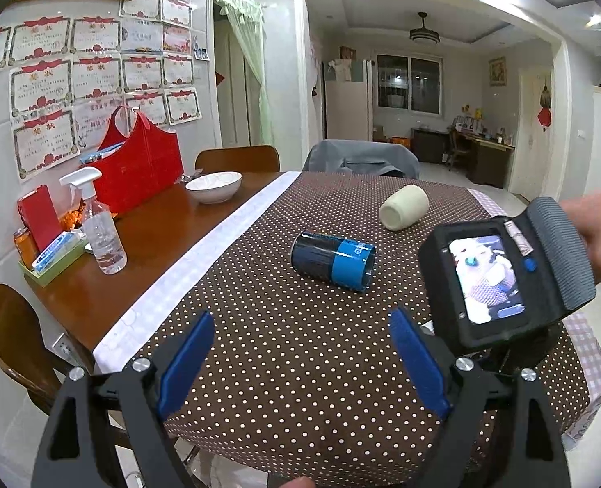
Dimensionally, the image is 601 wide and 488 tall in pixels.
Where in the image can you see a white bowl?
(214,186)

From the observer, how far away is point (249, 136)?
231.3cm

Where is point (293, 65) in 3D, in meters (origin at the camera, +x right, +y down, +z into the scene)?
(-0.063, -1.708, 1.978)

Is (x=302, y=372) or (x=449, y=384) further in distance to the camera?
(x=302, y=372)

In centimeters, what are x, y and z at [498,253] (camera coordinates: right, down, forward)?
(12.6, 0.6, 12.5)

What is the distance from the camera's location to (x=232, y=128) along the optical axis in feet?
7.352

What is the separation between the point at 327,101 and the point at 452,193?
11.174 ft

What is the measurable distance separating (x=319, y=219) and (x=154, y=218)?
0.456 metres

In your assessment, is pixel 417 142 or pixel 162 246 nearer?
pixel 162 246

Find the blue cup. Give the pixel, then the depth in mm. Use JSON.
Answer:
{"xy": [334, 260], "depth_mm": 326}

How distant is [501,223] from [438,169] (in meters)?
4.407

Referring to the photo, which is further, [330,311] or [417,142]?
[417,142]

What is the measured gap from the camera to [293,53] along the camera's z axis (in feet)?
6.283

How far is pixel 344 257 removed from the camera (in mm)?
321

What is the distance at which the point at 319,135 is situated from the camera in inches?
127.85

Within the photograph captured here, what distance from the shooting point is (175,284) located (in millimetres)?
369

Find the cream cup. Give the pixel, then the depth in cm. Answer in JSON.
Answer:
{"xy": [404, 207], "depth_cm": 45.5}

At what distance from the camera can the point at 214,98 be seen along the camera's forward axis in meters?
1.397

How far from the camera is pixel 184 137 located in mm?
1208

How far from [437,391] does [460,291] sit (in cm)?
7.9
